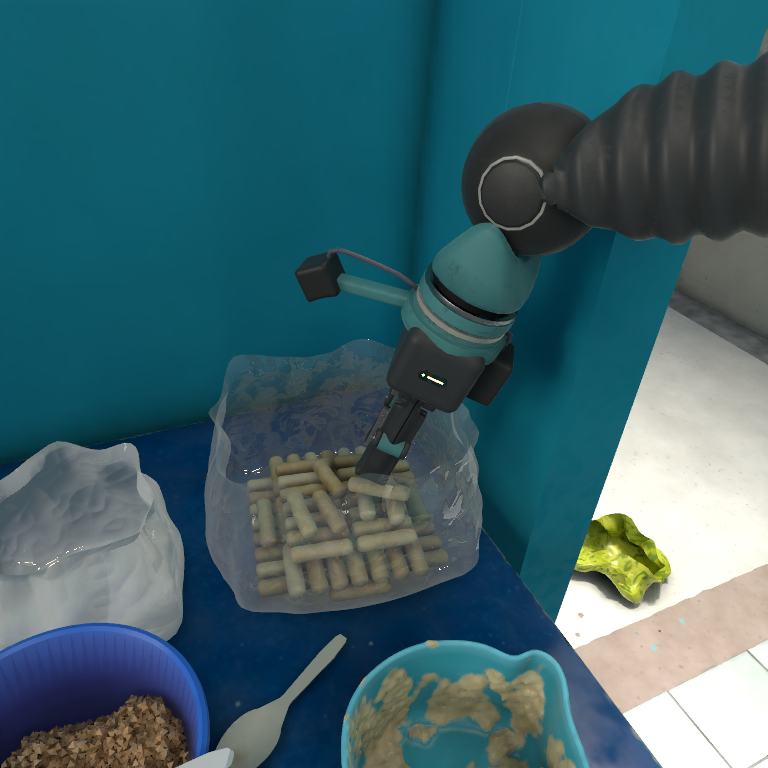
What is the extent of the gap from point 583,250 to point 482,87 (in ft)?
0.56

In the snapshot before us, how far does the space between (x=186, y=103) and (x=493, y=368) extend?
12.97 inches

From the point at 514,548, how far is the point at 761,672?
2.737 ft

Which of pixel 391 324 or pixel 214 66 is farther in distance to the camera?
pixel 391 324

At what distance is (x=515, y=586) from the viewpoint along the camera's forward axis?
0.49 m

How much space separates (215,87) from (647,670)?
1129mm

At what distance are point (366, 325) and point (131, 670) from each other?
416 mm

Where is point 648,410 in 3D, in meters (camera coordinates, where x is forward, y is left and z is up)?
(1.745, -0.753, -0.075)

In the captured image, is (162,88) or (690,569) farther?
(690,569)

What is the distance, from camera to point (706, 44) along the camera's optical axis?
1.127ft

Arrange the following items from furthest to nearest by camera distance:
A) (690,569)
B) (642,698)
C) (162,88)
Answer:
(690,569) > (642,698) > (162,88)

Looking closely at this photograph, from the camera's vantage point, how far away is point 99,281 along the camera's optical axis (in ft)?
1.77

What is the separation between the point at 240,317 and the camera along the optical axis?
615 millimetres

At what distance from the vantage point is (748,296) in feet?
7.12

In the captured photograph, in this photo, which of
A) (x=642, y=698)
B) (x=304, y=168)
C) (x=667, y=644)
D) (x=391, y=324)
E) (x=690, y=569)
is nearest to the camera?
(x=304, y=168)

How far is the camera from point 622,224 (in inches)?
11.36

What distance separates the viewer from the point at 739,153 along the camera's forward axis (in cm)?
25.2

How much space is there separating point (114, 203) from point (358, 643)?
40.2 cm

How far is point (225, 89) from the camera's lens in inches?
19.61

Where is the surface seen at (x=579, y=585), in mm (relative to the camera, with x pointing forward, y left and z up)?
(1232, -393, -405)

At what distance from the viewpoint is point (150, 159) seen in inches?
19.80

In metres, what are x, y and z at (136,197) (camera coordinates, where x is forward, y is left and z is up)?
(0.514, 0.208, 0.157)

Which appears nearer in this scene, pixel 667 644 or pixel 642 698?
pixel 642 698
